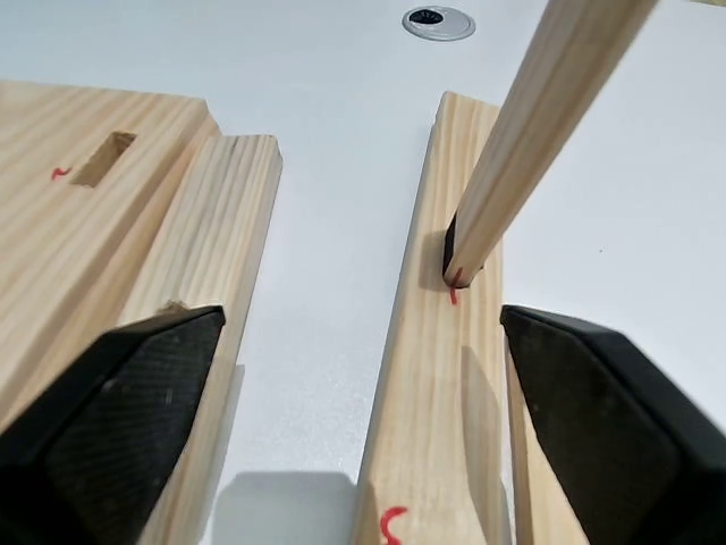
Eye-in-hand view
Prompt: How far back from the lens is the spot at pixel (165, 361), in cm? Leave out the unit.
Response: 7.2

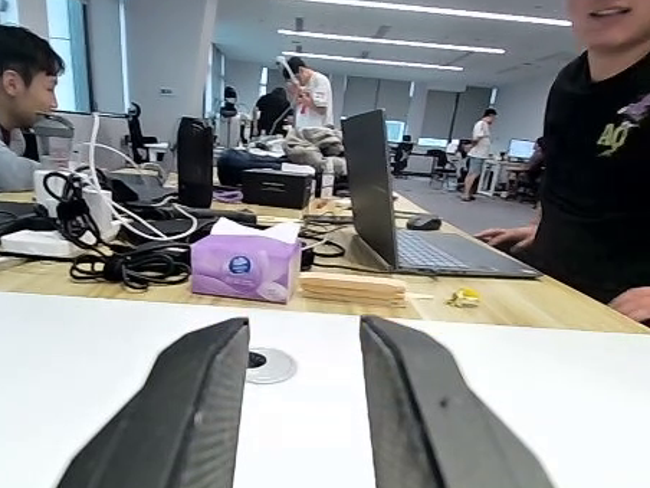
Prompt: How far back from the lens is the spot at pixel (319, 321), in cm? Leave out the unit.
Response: 45.2

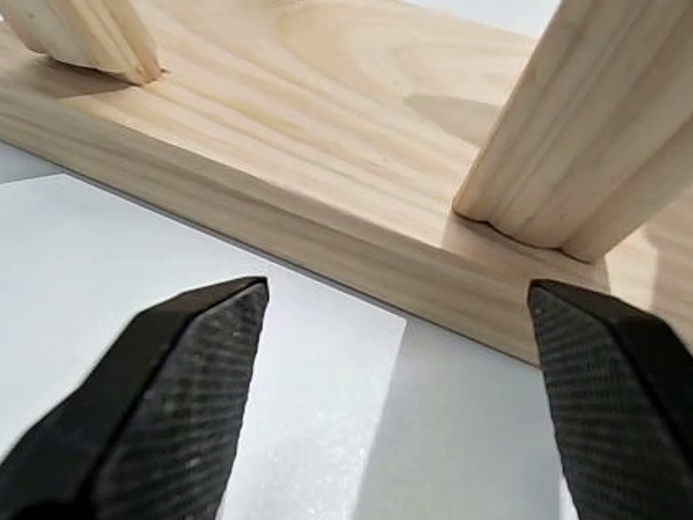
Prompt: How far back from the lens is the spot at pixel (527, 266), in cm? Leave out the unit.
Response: 12.2

